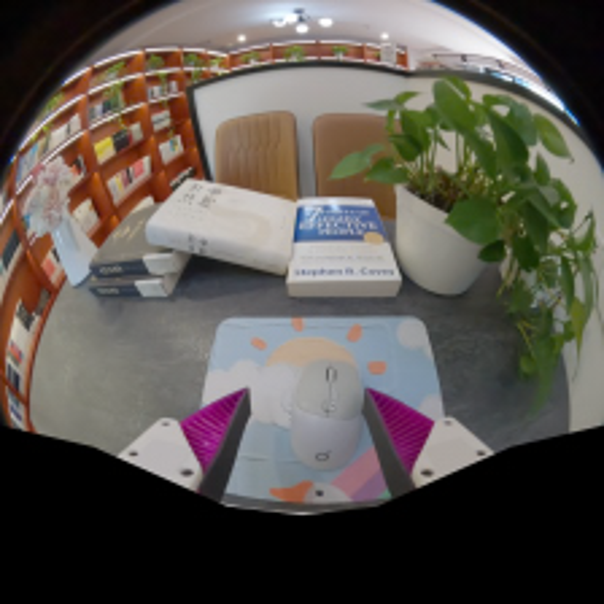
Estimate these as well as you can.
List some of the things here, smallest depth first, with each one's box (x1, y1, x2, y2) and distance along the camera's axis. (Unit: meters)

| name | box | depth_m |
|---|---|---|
| white computer mouse | [291, 359, 364, 469] | 0.187 |
| white flower vase | [394, 186, 485, 297] | 0.239 |
| colorful mouse pad | [202, 315, 445, 504] | 0.253 |
| gray book | [89, 205, 189, 278] | 0.303 |
| gray book | [86, 270, 183, 297] | 0.308 |
| thick white book | [146, 178, 297, 275] | 0.311 |
| thick white book | [286, 197, 402, 297] | 0.316 |
| brown leather chair | [313, 113, 396, 218] | 0.674 |
| brown leather chair | [216, 111, 299, 200] | 0.951 |

